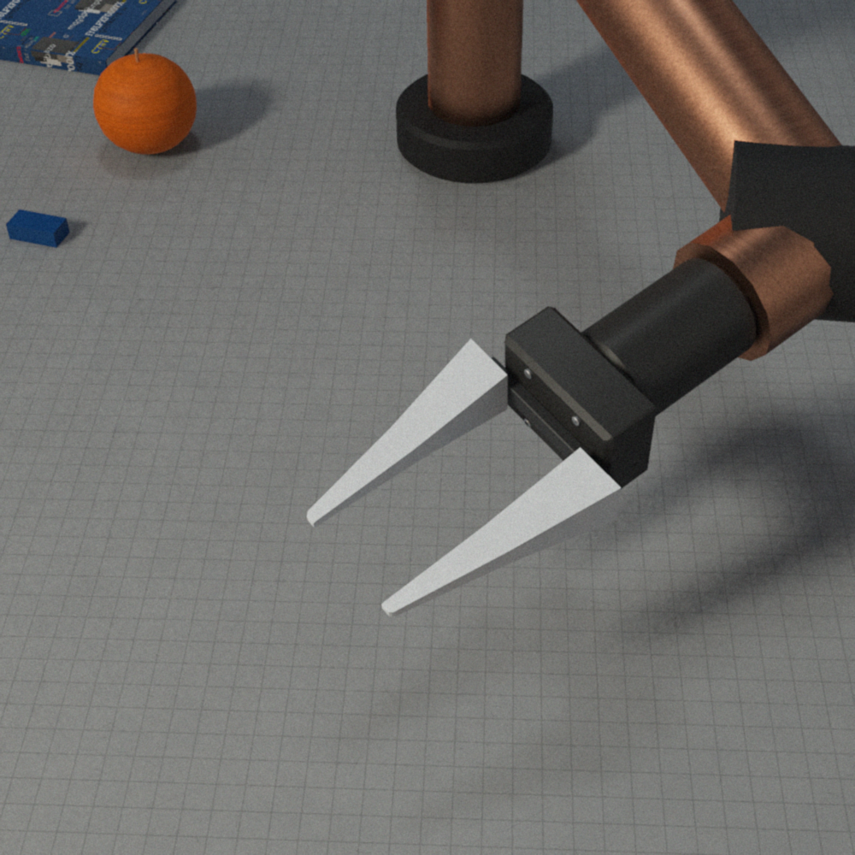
In the real scene, the spot at (429, 845) and the block located at (38, 228) are separated by 542 millimeters, point to point.
A string stretched from the spot at (339, 427) to the spot at (673, 355) would measure 255 millimeters.
The range from the camera to the spot at (420, 103) is 1067 millimeters.
